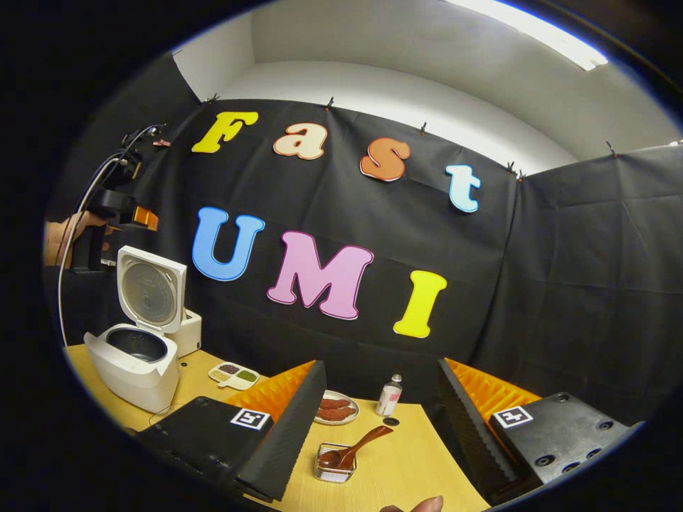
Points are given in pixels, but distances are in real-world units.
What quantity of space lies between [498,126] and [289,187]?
5.243ft

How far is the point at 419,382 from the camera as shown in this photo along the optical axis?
0.777 metres

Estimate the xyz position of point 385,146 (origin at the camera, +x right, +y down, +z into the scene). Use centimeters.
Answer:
(17.7, -56.8, 90.9)

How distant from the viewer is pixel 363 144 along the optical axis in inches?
35.68

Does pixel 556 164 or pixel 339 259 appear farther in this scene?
pixel 556 164

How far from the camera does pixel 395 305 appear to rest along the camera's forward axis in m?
0.820

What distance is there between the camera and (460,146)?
3.056ft

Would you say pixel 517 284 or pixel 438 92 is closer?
pixel 517 284

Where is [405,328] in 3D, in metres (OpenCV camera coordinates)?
(0.236, 0.315, 0.807)

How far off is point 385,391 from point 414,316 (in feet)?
1.177

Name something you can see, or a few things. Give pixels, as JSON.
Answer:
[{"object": "holder", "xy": [333, 465]}]

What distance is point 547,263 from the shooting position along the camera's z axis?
0.610 m

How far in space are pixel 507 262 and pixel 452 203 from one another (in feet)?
1.306

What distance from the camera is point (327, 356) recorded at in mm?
801

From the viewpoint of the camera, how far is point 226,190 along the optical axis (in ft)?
2.843

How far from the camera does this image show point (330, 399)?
61.0 centimetres

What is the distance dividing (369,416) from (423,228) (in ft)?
2.655
